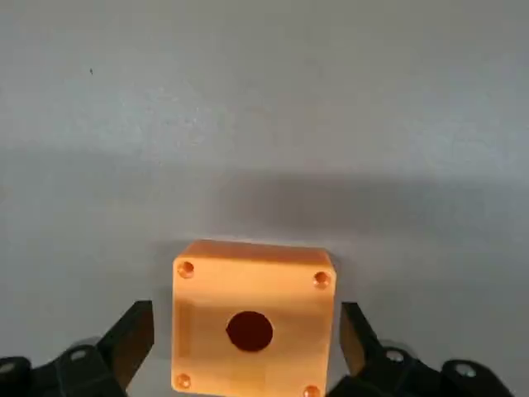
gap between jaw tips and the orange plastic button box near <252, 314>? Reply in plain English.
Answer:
The orange plastic button box near <252, 314> lies roughly 0.004 m from the fingertips.
